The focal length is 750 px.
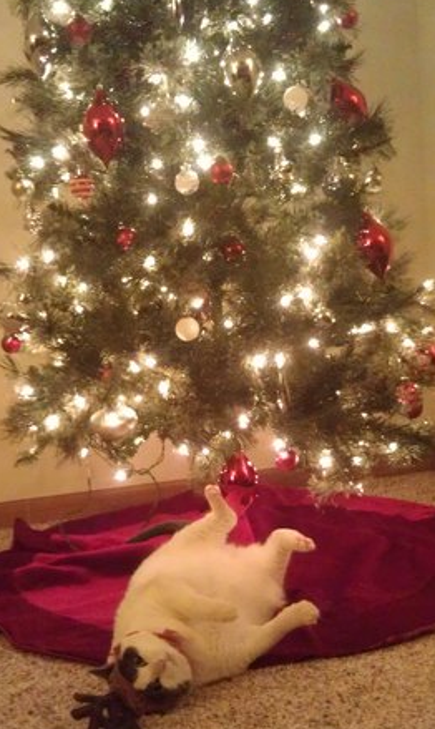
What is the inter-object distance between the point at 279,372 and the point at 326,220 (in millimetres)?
298

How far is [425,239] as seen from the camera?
2.32 meters

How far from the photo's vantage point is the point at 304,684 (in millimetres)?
1106

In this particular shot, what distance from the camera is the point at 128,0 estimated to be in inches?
54.2

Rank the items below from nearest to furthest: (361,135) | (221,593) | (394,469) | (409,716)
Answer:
(409,716) < (221,593) < (361,135) < (394,469)

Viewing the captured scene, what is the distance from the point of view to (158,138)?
1.40m

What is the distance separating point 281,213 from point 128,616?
2.57 feet

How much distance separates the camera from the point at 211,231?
4.51 feet

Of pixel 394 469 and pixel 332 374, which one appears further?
pixel 394 469

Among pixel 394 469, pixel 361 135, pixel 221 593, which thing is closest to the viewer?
pixel 221 593

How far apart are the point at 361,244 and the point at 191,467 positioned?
545mm

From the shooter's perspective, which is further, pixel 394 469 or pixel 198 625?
pixel 394 469

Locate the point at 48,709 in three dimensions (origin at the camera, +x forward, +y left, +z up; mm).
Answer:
(1078, 248, -508)

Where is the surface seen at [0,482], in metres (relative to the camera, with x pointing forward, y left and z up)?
(2.07, 0.60, -0.33)

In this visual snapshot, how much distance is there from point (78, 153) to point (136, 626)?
883 mm

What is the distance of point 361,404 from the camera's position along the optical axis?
1450 mm

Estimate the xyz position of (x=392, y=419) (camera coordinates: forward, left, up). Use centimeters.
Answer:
(153, -36, -11)

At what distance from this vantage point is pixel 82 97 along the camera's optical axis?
56.6 inches

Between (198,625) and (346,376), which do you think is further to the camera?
(346,376)

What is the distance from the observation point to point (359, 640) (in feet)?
3.95

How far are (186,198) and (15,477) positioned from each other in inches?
41.4

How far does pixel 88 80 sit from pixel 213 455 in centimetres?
73

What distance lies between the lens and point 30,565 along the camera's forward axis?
5.09 ft
